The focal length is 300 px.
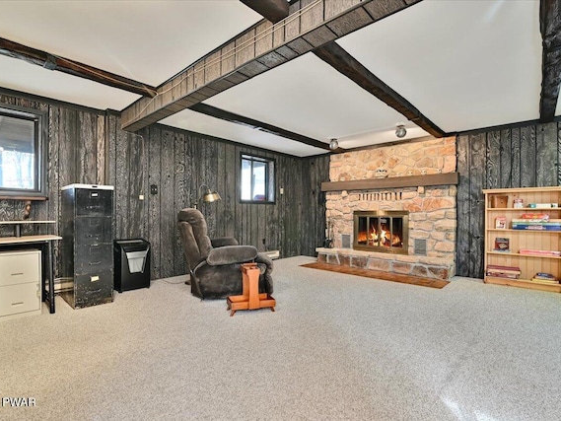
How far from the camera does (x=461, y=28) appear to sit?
2.19 metres

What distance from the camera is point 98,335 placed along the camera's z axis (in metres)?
2.49

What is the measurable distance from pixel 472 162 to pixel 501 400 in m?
4.19

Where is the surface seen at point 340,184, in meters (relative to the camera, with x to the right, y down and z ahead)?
(1.25, -0.54, 6.23)

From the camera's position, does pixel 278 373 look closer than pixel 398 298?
Yes

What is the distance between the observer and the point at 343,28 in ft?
6.04

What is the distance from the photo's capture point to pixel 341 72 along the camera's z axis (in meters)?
2.74

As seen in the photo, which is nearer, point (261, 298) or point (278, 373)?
point (278, 373)

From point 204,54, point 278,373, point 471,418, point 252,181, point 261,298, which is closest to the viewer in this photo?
point 471,418

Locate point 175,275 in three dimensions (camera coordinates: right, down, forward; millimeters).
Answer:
(-1704, 1049, 4784)

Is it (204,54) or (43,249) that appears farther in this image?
(43,249)

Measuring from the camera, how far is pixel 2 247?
3.11 meters

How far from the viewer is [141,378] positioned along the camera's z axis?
1861 millimetres

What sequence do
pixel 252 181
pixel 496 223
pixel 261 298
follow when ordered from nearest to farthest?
pixel 261 298 < pixel 496 223 < pixel 252 181

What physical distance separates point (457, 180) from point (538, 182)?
101 centimetres

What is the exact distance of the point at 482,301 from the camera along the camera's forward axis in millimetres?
3541

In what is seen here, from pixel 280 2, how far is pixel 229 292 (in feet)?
9.54

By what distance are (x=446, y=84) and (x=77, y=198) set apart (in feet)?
13.5

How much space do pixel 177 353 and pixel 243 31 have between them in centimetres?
248

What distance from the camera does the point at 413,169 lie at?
543cm

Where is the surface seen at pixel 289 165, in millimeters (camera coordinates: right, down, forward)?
(204, -1067, 7007)

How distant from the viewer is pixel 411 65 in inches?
109

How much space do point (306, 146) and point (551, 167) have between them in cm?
385
